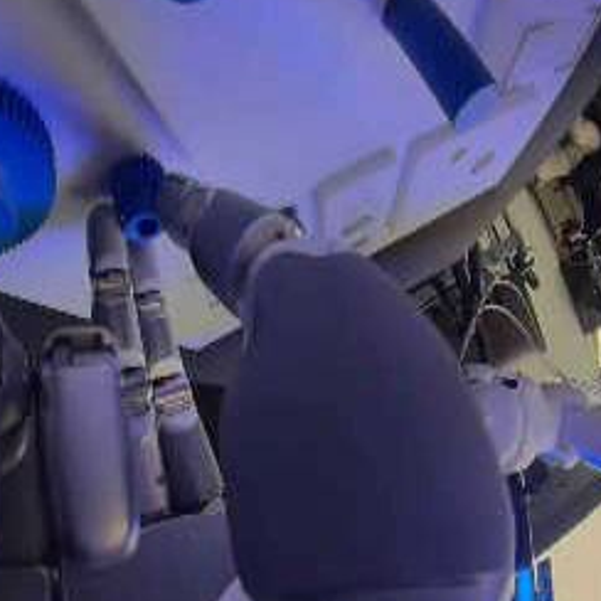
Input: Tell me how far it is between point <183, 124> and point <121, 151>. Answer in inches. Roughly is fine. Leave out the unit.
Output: 1
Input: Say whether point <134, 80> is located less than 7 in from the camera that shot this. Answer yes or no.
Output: yes
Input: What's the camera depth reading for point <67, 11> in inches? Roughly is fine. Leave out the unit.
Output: 2
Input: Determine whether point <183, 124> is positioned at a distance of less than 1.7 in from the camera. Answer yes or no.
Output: no
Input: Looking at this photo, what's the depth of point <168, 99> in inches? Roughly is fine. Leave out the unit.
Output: 4
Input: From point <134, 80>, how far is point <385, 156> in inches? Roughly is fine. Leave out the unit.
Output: 6
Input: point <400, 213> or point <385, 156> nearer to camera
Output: point <385, 156>
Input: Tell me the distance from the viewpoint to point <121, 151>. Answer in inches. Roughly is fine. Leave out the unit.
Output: 4
